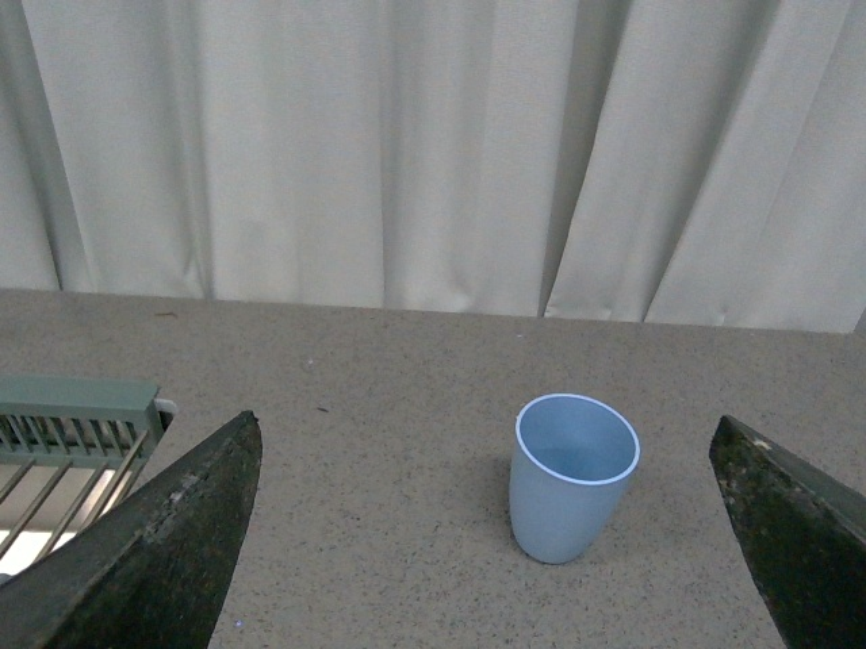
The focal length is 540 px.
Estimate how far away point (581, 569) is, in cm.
38.6
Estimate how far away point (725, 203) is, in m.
0.569
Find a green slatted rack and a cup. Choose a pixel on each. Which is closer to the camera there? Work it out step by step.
Green slatted rack: pixel (68, 421), depth ≈ 48.7 cm
Cup: pixel (568, 494), depth ≈ 32.1 cm
Comparison: 32.1 < 48.7
Answer: cup
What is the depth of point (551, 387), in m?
0.554
